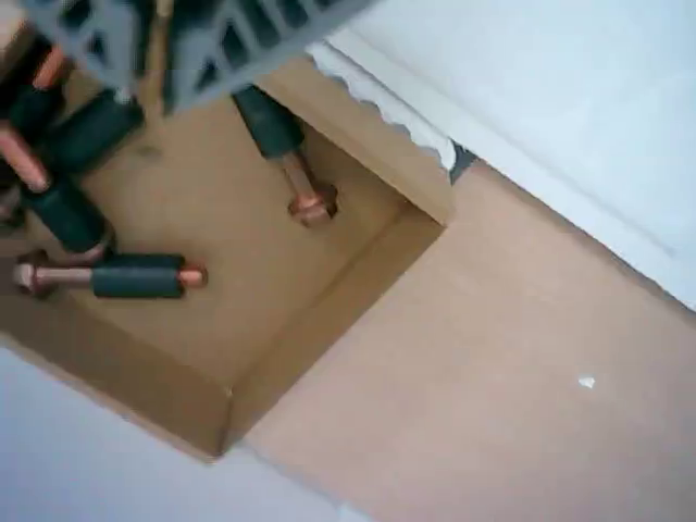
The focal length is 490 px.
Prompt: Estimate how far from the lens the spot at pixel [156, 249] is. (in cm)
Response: 29.2

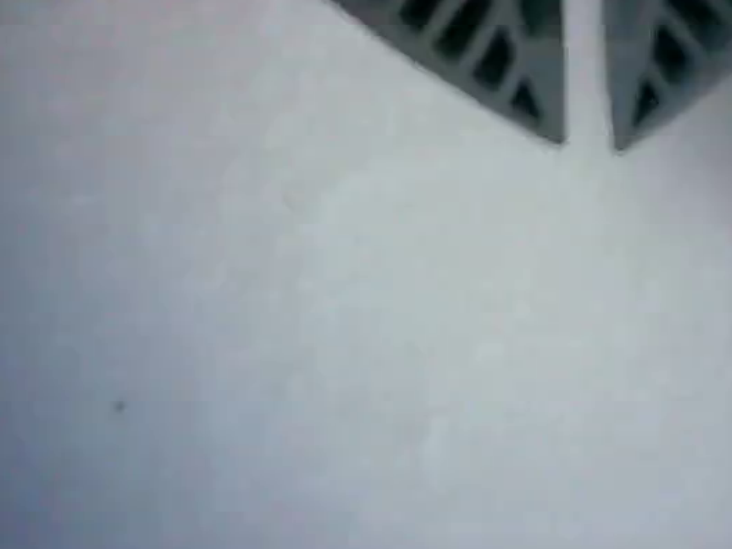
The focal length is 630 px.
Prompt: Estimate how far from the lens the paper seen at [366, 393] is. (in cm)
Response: 16.6

